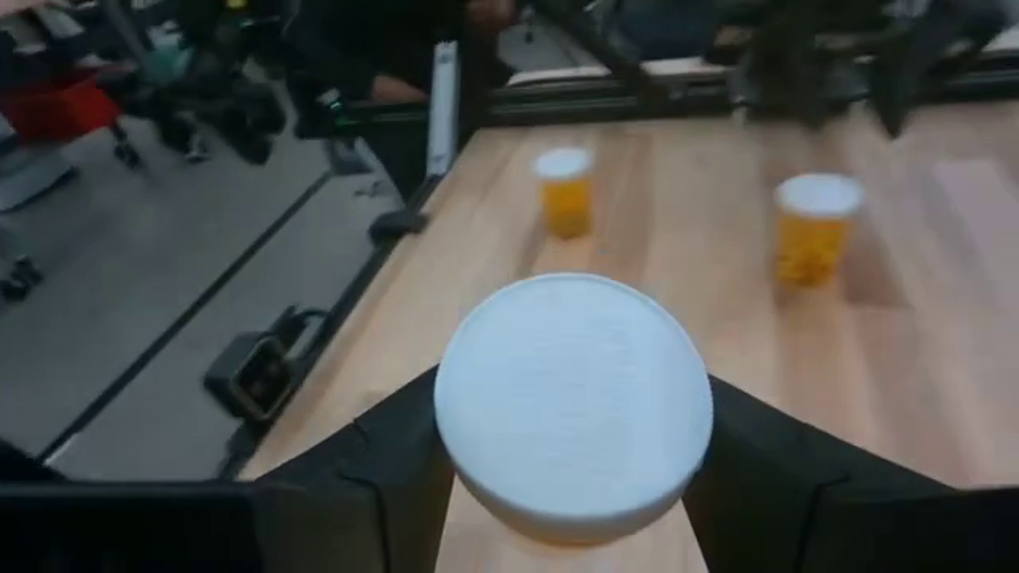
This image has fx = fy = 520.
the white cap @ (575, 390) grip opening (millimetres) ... 43
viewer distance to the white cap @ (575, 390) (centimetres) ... 8.0
